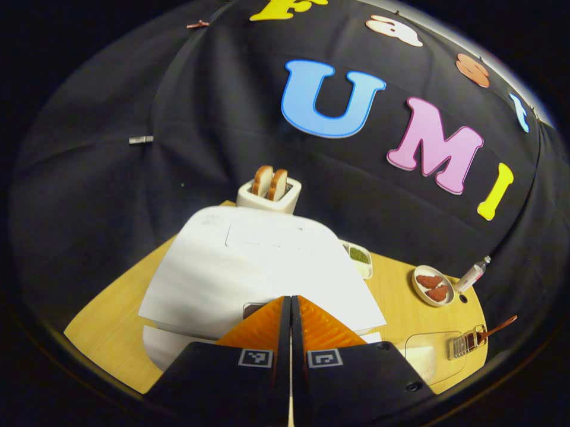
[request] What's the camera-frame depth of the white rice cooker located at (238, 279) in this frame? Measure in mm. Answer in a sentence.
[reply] That's 181 mm.
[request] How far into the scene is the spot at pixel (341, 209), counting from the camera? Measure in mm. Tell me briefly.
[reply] Somewhere near 640 mm.
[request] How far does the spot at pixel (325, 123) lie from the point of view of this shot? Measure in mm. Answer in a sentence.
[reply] The depth is 532 mm.
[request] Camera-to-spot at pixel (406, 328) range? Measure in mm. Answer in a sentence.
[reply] I'd estimate 318 mm.
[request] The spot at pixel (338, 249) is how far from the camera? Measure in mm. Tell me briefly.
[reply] Maybe 266 mm.
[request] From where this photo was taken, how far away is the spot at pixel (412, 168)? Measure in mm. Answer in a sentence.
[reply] The spot at pixel (412, 168) sits about 514 mm away.
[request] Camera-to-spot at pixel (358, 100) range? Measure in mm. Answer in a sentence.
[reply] I'd estimate 469 mm.
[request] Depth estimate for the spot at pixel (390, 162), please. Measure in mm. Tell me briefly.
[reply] 526 mm from the camera.
